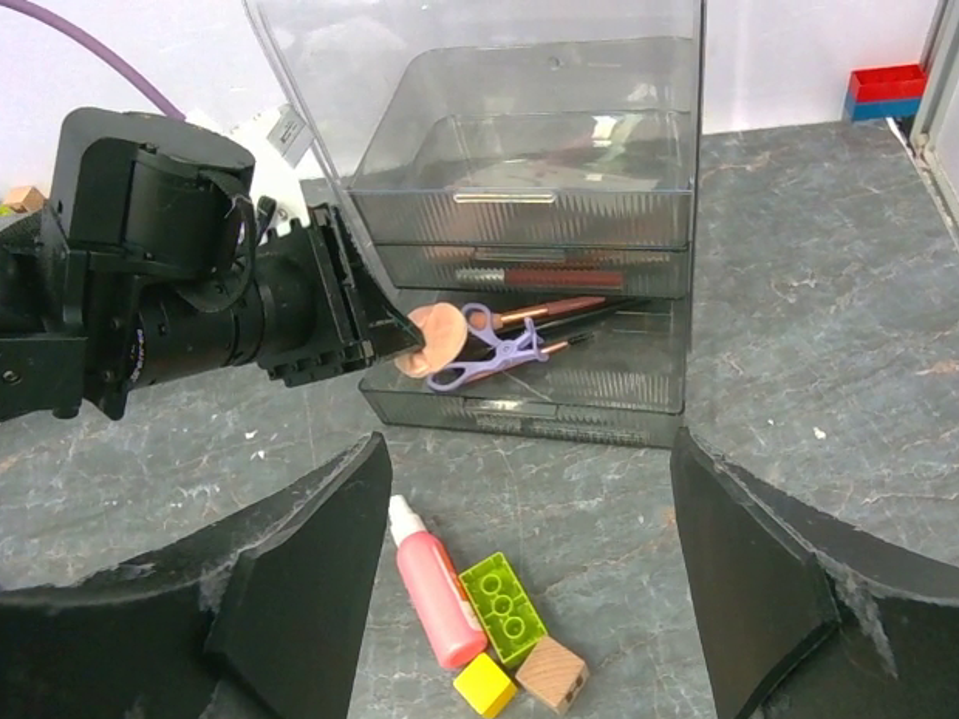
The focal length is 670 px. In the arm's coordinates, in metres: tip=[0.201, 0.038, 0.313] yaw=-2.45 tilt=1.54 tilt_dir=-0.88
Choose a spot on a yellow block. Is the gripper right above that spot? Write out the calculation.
Yellow block: pixel (483, 684)
Spot straight below the gripper: (620, 716)
Offset right in the picture ≈ -0.077 m
Offset up in the picture ≈ 0.016 m
Picture right, in the arm's axes = (cos(yaw), sin(yaw)) = (cos(-2.45), sin(-2.45)) = (-0.770, -0.638)
Picture up, in the arm's axes = (-sin(yaw), cos(yaw)) = (0.638, -0.770)
Move = offset right * picture right + offset up * picture up = -0.077 * (-0.770, -0.638) + 0.016 * (0.638, -0.770) = (0.069, 0.037) m
New position = tip + move = (0.201, 0.038) + (0.069, 0.037) = (0.270, 0.075) m
Length of the move = sqrt(0.069^2 + 0.037^2) = 0.078 m
Lined up (within 0.02 m)? 0.078 >= 0.02, so no
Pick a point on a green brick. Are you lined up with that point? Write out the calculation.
Green brick: pixel (497, 594)
Spot straight below the gripper: (620, 716)
Offset right in the picture ≈ -0.071 m
Offset up in the picture ≈ 0.071 m
Picture right, in the arm's axes = (cos(yaw), sin(yaw)) = (cos(-2.45), sin(-2.45)) = (-0.770, -0.638)
Picture up, in the arm's axes = (-sin(yaw), cos(yaw)) = (0.638, -0.770)
Move = offset right * picture right + offset up * picture up = -0.071 * (-0.770, -0.638) + 0.071 * (0.638, -0.770) = (0.100, -0.009) m
New position = tip + move = (0.201, 0.038) + (0.100, -0.009) = (0.301, 0.029) m
Length of the move = sqrt(0.100^2 + (-0.009)^2) = 0.100 m
Lined up (within 0.02 m)? 0.100 >= 0.02, so no
